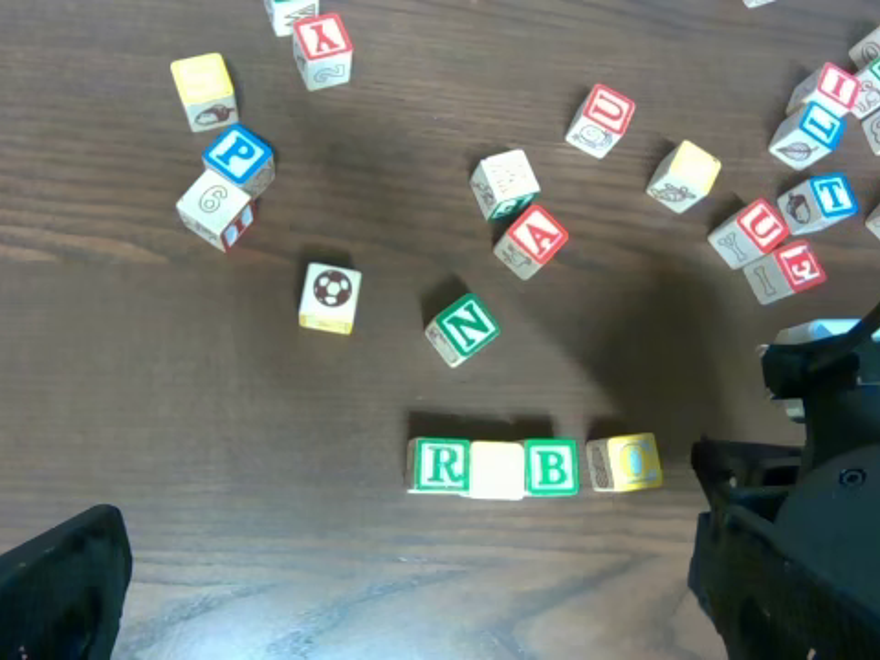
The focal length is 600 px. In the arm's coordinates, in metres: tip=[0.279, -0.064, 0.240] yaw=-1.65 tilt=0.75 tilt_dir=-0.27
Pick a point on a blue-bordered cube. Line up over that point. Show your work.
Blue-bordered cube: at (237, 156)
Where the gripper would land: (328, 510)
Gap right in the image ≈ -0.063 m
Gap up in the image ≈ 0.193 m
Image right, in the arm's axes = (cos(yaw), sin(yaw)) = (cos(-1.65), sin(-1.65)) = (-0.079, -0.997)
Image up, in the arm's axes = (-sin(yaw), cos(yaw)) = (0.997, -0.079)
Move = gap right × image right + gap up × image up = -0.063 × (-0.079, -0.997) + 0.193 × (0.997, -0.079) = (0.197, 0.048) m
New position = tip + move = (0.279, -0.064) + (0.197, 0.048) = (0.476, -0.016) m
Length of the move = √(0.197² + 0.048²) = 0.203 m
Lined up to begin with (within 0.02 m)? 0.203 ≥ 0.02, so no
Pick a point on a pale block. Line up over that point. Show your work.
Pale block: at (323, 48)
Where the gripper would land: (328, 510)
Gap right in the image ≈ -0.019 m
Gap up in the image ≈ 0.272 m
Image right, in the arm's axes = (cos(yaw), sin(yaw)) = (cos(-1.65), sin(-1.65)) = (-0.079, -0.997)
Image up, in the arm's axes = (-sin(yaw), cos(yaw)) = (0.997, -0.079)
Move = gap right × image right + gap up × image up = -0.019 × (-0.079, -0.997) + 0.272 × (0.997, -0.079) = (0.273, -0.003) m
New position = tip + move = (0.279, -0.064) + (0.273, -0.003) = (0.552, -0.067) m
Length of the move = √(0.273² + (-0.003)²) = 0.273 m
Lined up to begin with (within 0.02 m)? 0.273 ≥ 0.02, so no
